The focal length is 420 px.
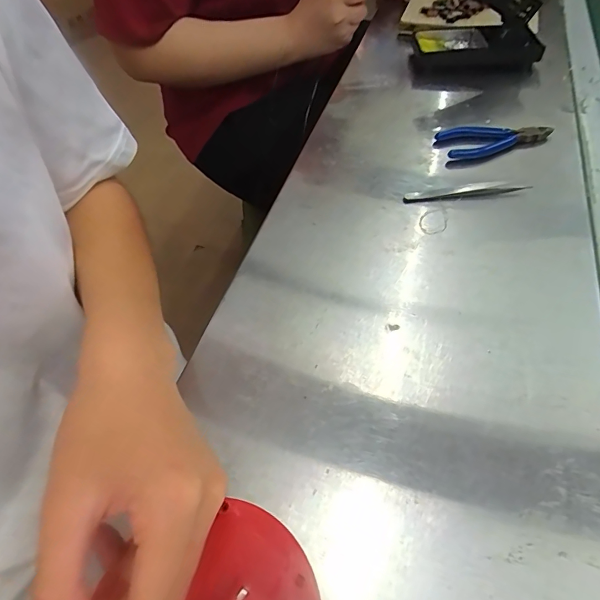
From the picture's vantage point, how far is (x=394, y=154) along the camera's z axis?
474 mm

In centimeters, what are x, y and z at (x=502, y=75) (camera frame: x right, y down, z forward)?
(26.9, -29.9, 55.9)

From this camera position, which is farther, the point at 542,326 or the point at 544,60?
the point at 544,60

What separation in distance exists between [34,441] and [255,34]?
628 mm

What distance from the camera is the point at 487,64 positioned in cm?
56.5

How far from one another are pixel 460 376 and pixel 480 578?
0.36 meters

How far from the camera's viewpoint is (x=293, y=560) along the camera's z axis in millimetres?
237

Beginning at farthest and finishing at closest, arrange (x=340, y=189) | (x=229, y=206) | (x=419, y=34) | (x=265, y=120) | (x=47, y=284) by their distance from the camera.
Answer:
(x=229, y=206), (x=265, y=120), (x=419, y=34), (x=340, y=189), (x=47, y=284)

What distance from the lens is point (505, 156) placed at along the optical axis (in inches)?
18.12

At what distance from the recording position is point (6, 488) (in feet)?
0.90

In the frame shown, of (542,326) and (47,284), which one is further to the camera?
(542,326)

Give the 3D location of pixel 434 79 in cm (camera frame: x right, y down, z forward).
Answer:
(17.7, -29.1, 55.5)

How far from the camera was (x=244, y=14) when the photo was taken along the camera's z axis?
0.64m

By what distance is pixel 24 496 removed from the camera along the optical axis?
0.962ft

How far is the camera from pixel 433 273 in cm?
36.7

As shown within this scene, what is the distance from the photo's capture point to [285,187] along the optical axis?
17.31 inches

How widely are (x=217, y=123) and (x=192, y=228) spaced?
2.118 ft

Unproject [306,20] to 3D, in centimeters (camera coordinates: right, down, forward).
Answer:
(0.9, -40.2, 60.4)

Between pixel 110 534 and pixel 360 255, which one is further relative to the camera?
pixel 360 255

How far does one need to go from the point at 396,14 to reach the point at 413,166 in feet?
1.23

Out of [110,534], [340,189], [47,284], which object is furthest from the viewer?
[340,189]

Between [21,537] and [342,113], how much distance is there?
2.306ft

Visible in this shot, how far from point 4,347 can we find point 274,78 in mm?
580
